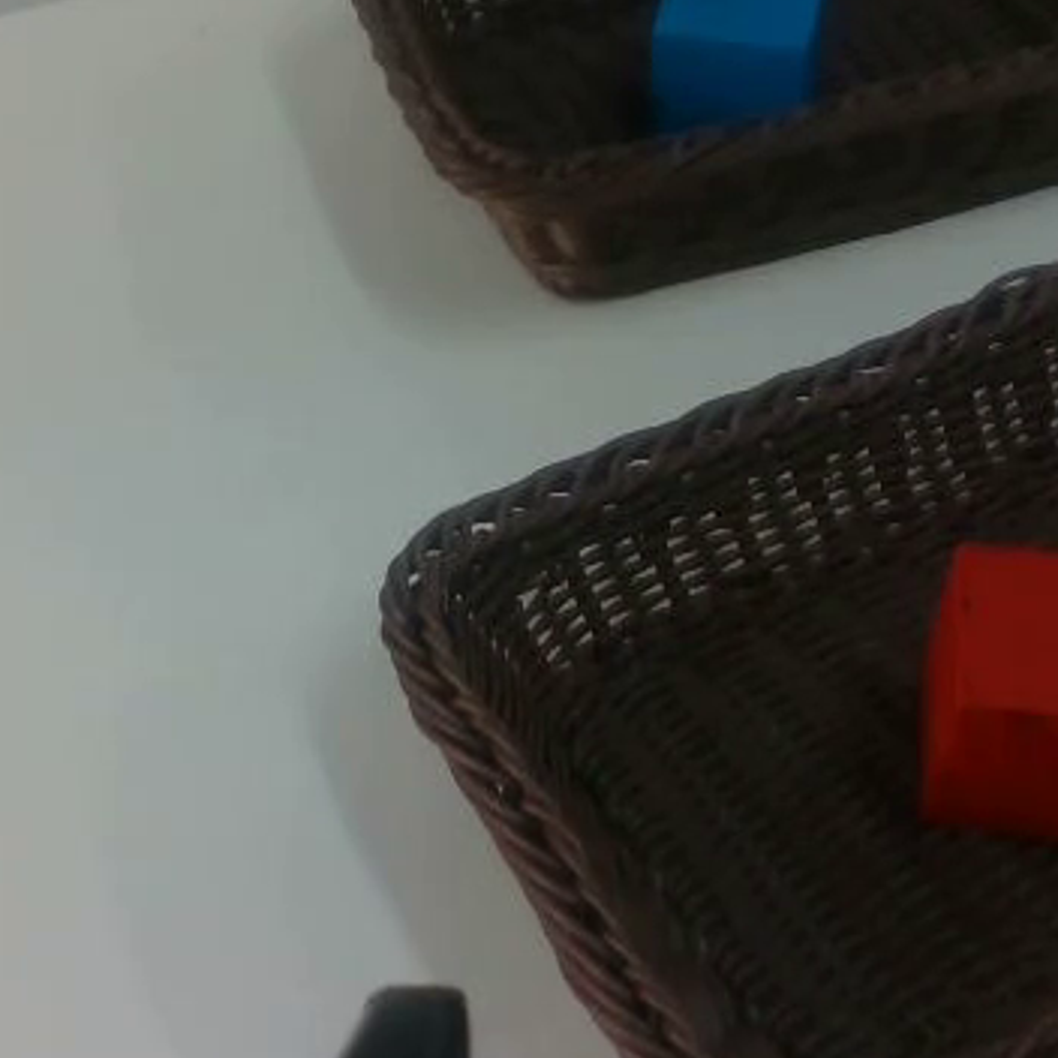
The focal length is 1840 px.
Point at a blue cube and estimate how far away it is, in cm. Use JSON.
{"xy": [737, 22], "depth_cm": 58.0}
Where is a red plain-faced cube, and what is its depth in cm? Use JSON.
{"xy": [1053, 692], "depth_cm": 41.5}
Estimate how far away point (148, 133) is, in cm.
67.8
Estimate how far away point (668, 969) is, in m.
0.396
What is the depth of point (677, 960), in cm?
41.0
